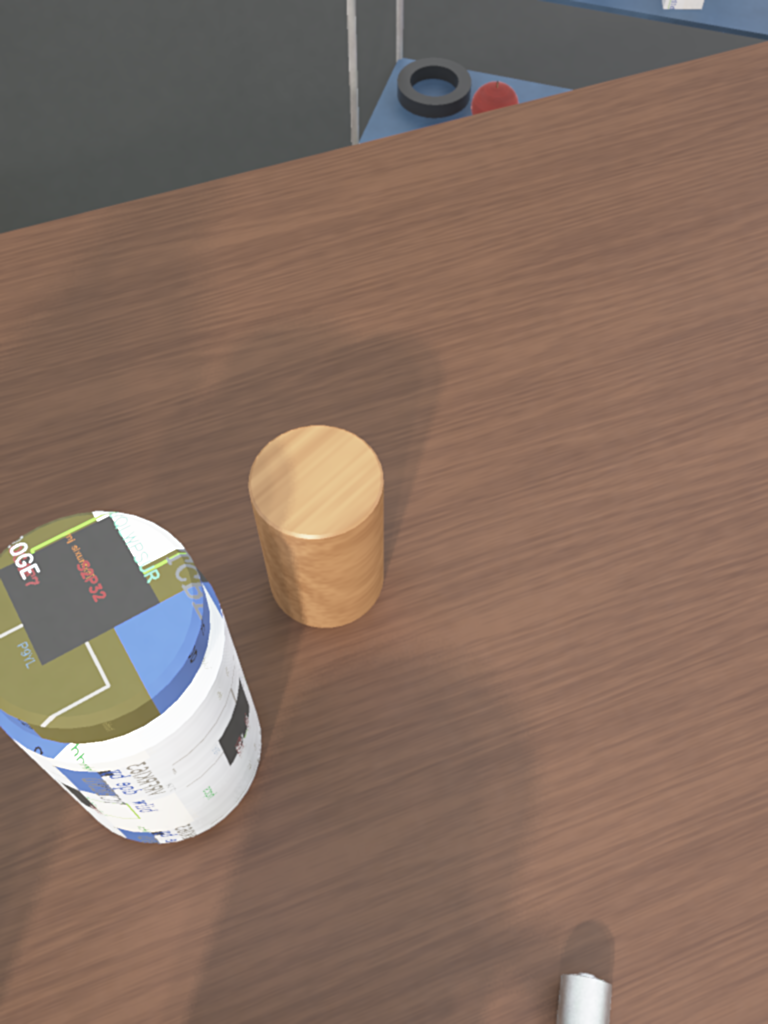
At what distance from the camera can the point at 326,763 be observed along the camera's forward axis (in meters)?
0.319

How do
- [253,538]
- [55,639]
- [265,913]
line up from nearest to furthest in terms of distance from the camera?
1. [55,639]
2. [265,913]
3. [253,538]

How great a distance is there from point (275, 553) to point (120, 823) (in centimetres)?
9.1

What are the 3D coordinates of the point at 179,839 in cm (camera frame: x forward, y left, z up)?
(30.0, 6.3, -10.0)

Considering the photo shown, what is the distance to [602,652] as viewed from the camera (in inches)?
13.35

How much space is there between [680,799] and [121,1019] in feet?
0.595

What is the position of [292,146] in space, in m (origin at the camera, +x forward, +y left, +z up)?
(1.493, 0.139, 0.556)

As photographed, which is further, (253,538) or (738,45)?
(738,45)

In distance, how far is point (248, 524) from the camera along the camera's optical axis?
14.39 inches

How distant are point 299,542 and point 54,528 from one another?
0.252ft

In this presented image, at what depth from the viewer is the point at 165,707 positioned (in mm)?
226

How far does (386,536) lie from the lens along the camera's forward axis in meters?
0.363

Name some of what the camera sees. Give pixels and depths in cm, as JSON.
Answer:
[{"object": "jar", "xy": [124, 676], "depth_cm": 21.8}]

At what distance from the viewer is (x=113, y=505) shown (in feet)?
1.213

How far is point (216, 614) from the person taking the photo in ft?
0.808

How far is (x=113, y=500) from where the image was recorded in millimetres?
371

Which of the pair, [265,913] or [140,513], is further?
[140,513]
